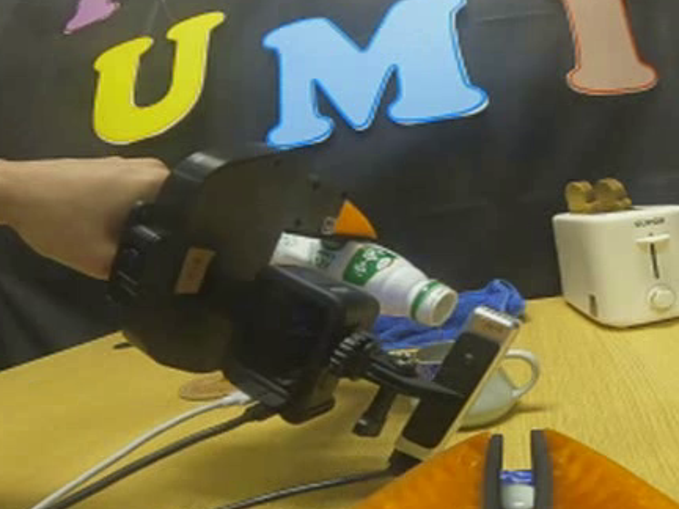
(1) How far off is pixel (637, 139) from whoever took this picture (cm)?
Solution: ~66.3cm
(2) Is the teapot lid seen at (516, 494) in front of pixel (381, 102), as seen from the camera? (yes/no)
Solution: yes
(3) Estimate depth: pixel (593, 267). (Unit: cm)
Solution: ~51.3cm
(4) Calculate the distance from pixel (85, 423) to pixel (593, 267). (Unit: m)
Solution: ~0.579m
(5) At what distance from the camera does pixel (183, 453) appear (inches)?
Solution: ~14.5in
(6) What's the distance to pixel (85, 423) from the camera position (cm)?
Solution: ~46.4cm
